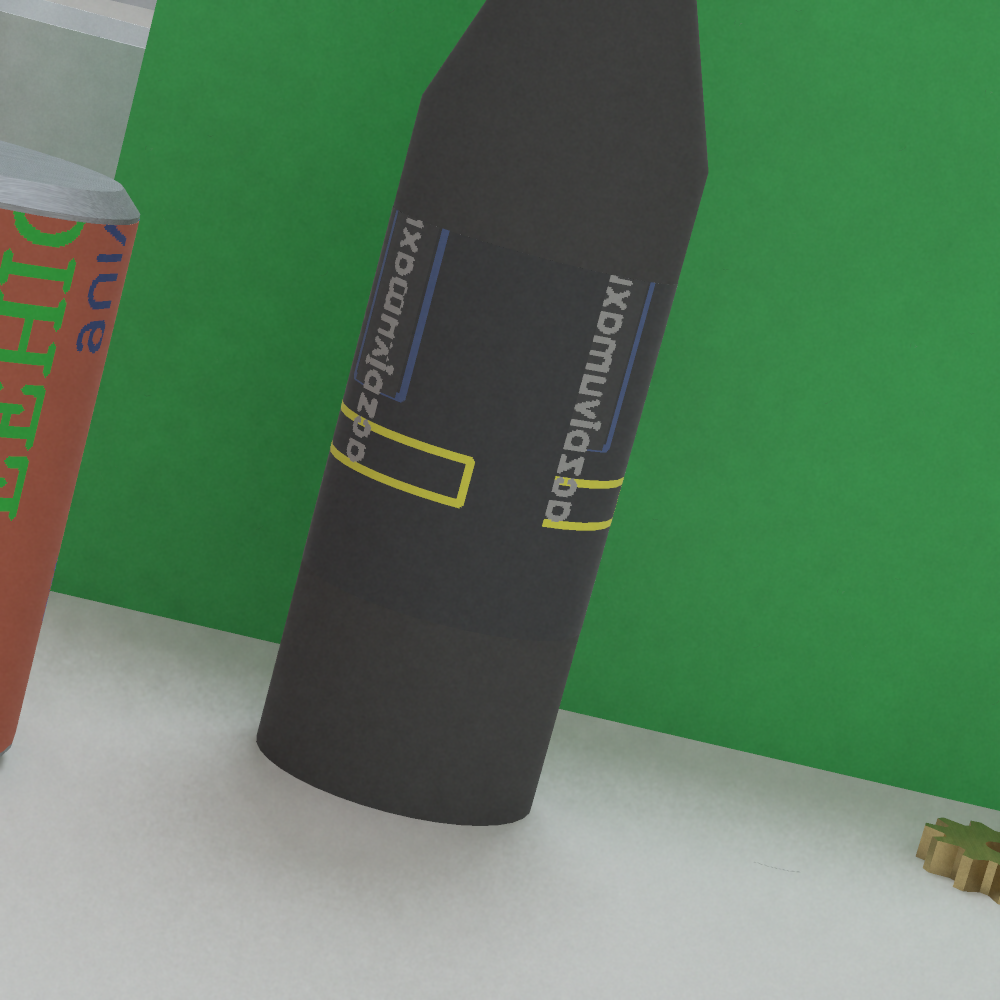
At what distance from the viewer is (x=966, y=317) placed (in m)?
0.638

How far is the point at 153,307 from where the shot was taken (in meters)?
0.618

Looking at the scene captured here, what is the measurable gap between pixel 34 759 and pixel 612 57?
17.4 centimetres

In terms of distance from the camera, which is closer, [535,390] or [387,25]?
[535,390]

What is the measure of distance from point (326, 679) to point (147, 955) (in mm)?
116

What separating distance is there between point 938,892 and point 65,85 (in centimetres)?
47.2

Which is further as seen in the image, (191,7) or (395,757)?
(191,7)

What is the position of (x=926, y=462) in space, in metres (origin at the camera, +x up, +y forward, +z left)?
(0.009, 0.644, -0.104)

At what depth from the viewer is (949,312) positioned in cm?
63.7

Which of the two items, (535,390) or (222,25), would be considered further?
(222,25)

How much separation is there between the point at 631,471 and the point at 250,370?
9.4cm

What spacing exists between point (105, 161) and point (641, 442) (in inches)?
13.74

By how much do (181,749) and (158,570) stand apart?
10.3cm

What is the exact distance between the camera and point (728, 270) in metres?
0.630

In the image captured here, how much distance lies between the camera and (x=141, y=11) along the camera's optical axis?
4.762m

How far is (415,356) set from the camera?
51.9 centimetres

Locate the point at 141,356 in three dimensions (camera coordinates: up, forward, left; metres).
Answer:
(0.034, 0.620, 0.084)

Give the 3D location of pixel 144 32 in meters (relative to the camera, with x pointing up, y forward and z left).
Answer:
(0.194, 1.098, 0.147)

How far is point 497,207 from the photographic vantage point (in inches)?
20.08

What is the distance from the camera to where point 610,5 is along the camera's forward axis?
511mm

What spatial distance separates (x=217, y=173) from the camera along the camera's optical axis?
24.14 inches
